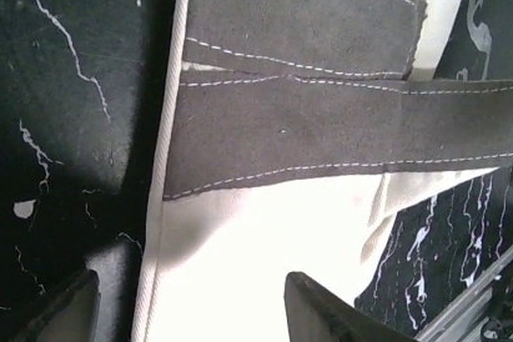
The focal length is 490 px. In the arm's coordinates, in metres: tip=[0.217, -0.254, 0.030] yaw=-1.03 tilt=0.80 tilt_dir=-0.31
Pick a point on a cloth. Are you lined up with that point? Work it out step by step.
Cloth: pixel (300, 137)
Spot straight below the gripper: (169, 268)
Gap right in the image ≈ 0.058 m
Gap up in the image ≈ 0.035 m
Image right, in the arm's axes = (cos(yaw), sin(yaw)) = (cos(-1.03), sin(-1.03)) = (0.515, -0.857)
Image up, in the arm's axes = (-sin(yaw), cos(yaw)) = (0.857, 0.515)
Move = gap right × image right + gap up × image up = 0.058 × (0.515, -0.857) + 0.035 × (0.857, 0.515) = (0.060, -0.032) m
Goal = tip + move = (0.217, -0.254) + (0.060, -0.032) = (0.277, -0.286) m
Distance to move = √(0.060² + (-0.032)²) = 0.068 m
Lined up (within 0.02 m)? 0.068 ≥ 0.02, so no
